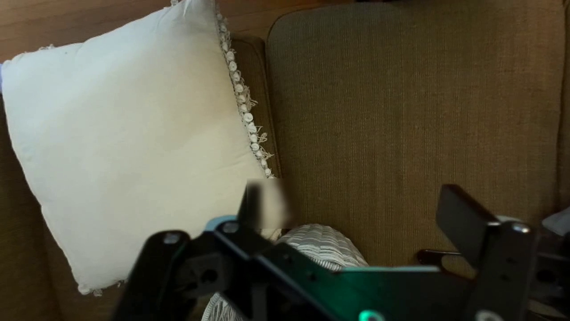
what's the real distance the point at (364, 289) to the point at (167, 264)
(in centimeters) Just the number. 5.6
Could you work out the distance between the point at (286, 226) and the point at (402, 52) in centimeters? Just the number. 38.9
Depth check: which is nearer the camera, the point at (167, 264) or the point at (509, 36)? point at (167, 264)
Please report the distance between the lens and the point at (402, 52). (in centimeters) Just the number. 59.3
What is the distance between the camera and the point at (203, 32) in centimeters? Just the number. 53.3
Could you tell me how far apart the point at (509, 36) and the point at (160, 227) really are in centimeters? Just the number. 68.2
How far off is the point at (160, 227) from whoever took this picture in centimeters? Just the number. 53.6
